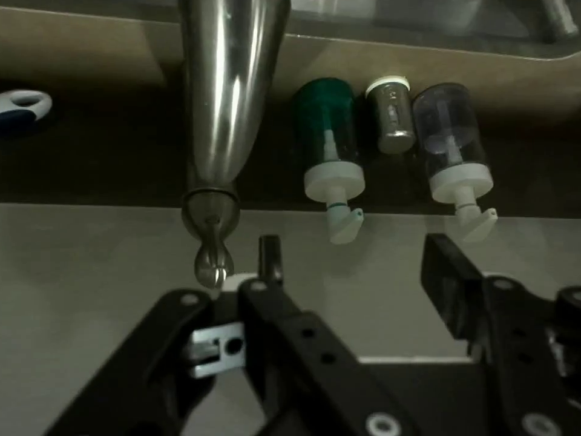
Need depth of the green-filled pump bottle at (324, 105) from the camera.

The green-filled pump bottle at (324, 105) sits about 46.3 cm away.

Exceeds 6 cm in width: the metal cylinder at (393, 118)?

No.

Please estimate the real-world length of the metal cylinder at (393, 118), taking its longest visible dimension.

Looks like 8.2 cm.

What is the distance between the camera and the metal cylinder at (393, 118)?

44.8 cm from the camera.

